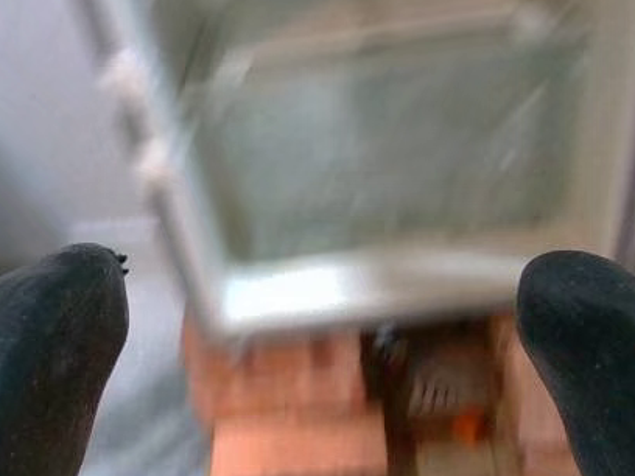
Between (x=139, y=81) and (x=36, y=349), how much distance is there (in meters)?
0.480

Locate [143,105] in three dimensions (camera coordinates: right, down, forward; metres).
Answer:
(-0.143, -0.110, 0.520)

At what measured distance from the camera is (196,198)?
0.630 metres

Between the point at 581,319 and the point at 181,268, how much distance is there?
1.845 feet

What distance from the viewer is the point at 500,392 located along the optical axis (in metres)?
0.727

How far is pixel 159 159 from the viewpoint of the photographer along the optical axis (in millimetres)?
544

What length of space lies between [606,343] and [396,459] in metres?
0.728

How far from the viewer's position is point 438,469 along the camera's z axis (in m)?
0.767

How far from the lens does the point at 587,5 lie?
1.861 feet

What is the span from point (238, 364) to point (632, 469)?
2.240 ft

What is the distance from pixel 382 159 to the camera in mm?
660

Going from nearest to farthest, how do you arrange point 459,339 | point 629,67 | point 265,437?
point 629,67
point 265,437
point 459,339

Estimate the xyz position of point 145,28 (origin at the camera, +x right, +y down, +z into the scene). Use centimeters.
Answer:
(-14.9, -18.0, 54.3)

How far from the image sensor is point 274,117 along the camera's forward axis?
61.9cm

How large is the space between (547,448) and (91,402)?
0.611 m

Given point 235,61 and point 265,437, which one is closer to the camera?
point 235,61

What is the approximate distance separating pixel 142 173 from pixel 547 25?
37.7 cm

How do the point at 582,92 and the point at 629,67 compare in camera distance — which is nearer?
the point at 629,67

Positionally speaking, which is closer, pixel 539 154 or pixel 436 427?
pixel 539 154

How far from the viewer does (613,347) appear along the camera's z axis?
0.252 ft

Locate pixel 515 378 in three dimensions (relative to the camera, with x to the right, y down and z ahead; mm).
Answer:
(195, 139, 638)

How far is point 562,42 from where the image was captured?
58.3cm

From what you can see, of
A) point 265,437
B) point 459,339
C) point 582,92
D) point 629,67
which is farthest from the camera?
point 459,339
